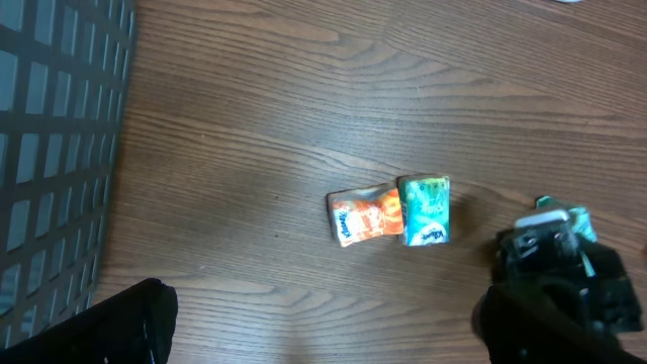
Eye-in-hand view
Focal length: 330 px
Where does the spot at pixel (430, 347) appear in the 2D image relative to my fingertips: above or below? Below
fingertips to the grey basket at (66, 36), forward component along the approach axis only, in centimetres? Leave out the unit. 13.2
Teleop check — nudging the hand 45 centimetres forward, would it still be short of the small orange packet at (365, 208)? No
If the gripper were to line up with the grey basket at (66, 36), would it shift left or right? left
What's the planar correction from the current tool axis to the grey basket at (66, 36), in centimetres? left by 14.7, then up by 6.5
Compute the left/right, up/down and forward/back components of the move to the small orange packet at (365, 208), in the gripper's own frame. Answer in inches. right by 1.6, then down by 4.0, then forward by 8.8
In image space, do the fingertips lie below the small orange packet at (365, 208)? Yes
